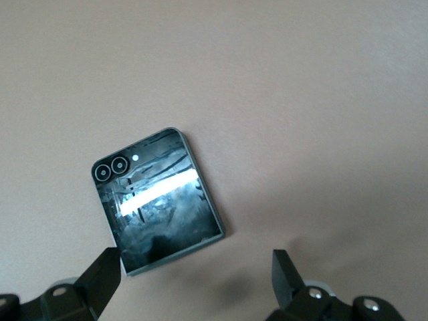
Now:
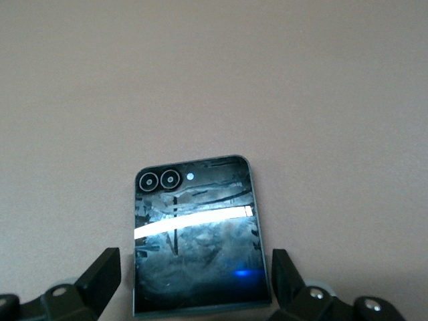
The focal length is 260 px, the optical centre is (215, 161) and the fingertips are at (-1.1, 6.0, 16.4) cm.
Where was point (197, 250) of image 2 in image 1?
[158, 215]
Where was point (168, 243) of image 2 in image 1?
[135, 215]
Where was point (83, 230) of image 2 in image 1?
[67, 225]
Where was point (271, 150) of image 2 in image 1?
[199, 112]
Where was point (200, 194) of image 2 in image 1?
[148, 169]
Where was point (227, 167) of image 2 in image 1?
[163, 140]
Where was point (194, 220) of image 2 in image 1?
[149, 193]
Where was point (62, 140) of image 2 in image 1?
[17, 157]
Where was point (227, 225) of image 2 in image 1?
[175, 188]
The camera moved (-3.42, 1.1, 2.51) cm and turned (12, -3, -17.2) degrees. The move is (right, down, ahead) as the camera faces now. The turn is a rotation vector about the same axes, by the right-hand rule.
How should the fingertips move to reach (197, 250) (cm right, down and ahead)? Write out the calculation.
In image 1: (158, 215)
Lens distortion: small
Without the rotation = (158, 215) rotated by (-12, 3, 17.2) degrees = (147, 255)
Parallax in x = 147 - 197 = -50 px
Pixels from centre = 147 - 215 = -68 px
Depth = (focal length * move right - pixels from centre * move ahead) / parallax = (260 * (-3.42) - (-68) * 2.51) / (-50) = (-889.2 - (-170.68)) / (-50) = -718.52 / (-50) = 14.4 cm
Right of the camera = (x - centre x) * depth / focal length = (197 - 215) * 14.4 / 260 = -1.0 cm
Down from the camera = (y - centre y) * depth / focal length = (250 - 161) * 14.4 / 260 = 4.9 cm
From the fingertips = (right, down, depth) - fingertips = (-1.0, 4.9, 14.4) - (-1.1, 6.0, 16.4) = (0.1, -1.1, -2.0) cm
Is that point where the fingertips would close? maybe
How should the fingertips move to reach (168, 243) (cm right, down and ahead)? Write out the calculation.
In image 1: (135, 215)
Lens distortion: small
Without the rotation = (135, 215) rotated by (-12, 3, 17.2) degrees = (124, 247)
Parallax in x = 124 - 168 = -44 px
Pixels from centre = 124 - 215 = -91 px
Depth = (focal length * move right - pixels from centre * move ahead) / parallax = (260 * (-3.42) - (-91) * 2.51) / (-44) = (-889.2 - (-228.41)) / (-44) = -660.79 / (-44) = 15.0 cm
Right of the camera = (x - centre x) * depth / focal length = (168 - 215) * 15.0 / 260 = -2.7 cm
Down from the camera = (y - centre y) * depth / focal length = (243 - 161) * 15.0 / 260 = 4.7 cm
From the fingertips = (right, down, depth) - fingertips = (-2.7, 4.7, 15.0) - (-1.1, 6.0, 16.4) = (-1.6, -1.3, -1.4) cm
Is that point where the fingertips would close? maybe
